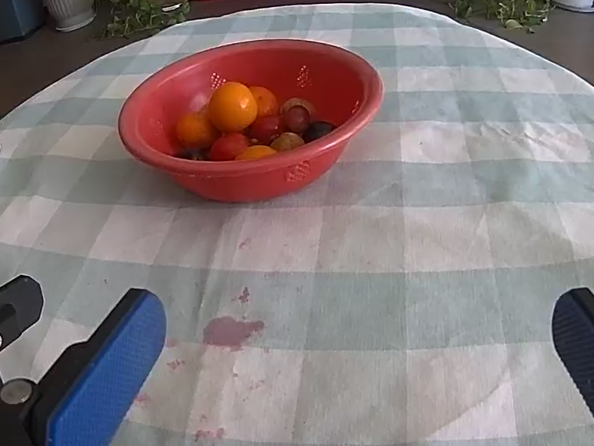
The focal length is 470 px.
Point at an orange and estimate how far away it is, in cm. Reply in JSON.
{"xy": [233, 107], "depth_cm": 34.4}
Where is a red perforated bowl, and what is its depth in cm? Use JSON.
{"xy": [340, 83], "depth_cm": 38.5}
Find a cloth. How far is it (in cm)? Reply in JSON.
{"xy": [357, 430], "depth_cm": 19.5}
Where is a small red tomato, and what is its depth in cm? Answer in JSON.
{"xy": [229, 145], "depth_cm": 33.2}
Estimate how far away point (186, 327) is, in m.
0.243
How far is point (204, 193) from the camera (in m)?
0.307
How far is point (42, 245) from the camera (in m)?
0.288
